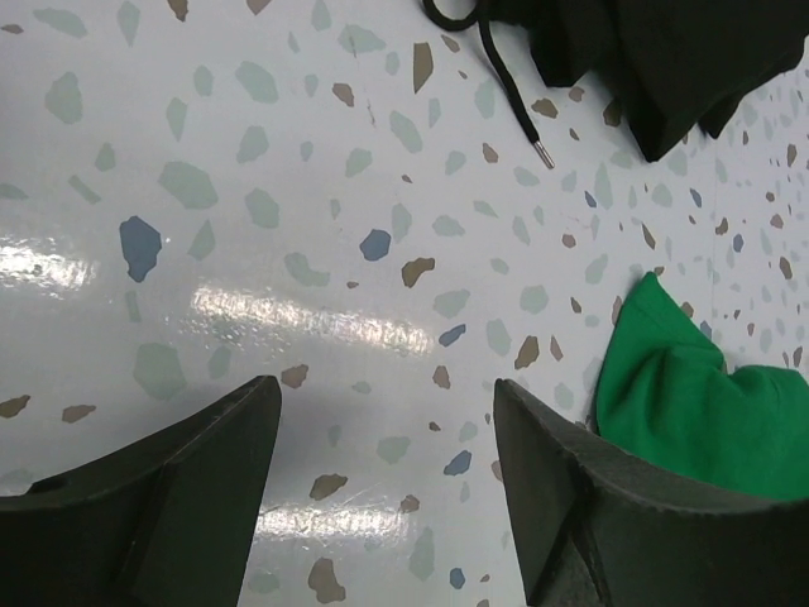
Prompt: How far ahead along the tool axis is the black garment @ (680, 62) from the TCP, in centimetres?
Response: 19.6 centimetres forward.

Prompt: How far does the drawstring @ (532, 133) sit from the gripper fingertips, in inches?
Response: The fingertips are 6.8 inches from the drawstring @ (532, 133).

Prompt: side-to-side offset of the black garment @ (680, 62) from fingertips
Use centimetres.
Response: Just about 15.6 centimetres right.

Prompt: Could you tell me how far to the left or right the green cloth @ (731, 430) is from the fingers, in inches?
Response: Around 7.0 inches right.

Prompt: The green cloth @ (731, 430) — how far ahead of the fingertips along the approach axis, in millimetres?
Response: Around 43 millimetres forward.

